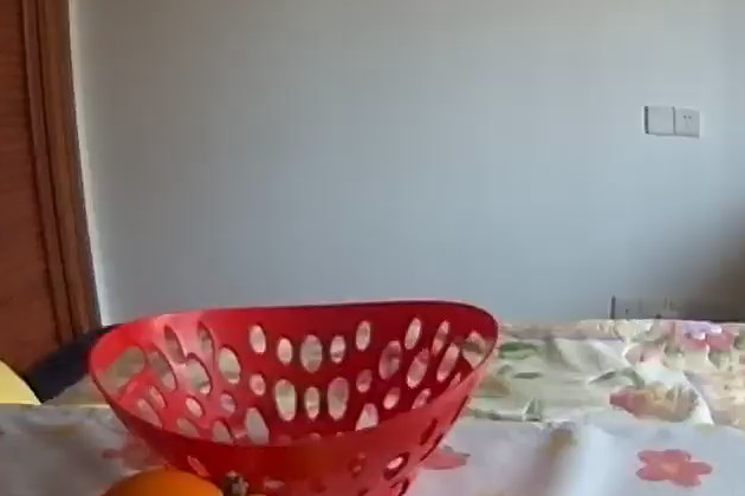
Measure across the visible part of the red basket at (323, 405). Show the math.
Real size ≈ 17.0 cm
Opposite edges: (126, 425), (460, 410)
Size in the image = sqrt((460 - 126)^2 + (425 - 410)^2) = 334 px
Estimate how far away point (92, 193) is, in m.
2.389
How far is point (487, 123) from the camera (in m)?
2.062
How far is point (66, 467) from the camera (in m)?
0.496
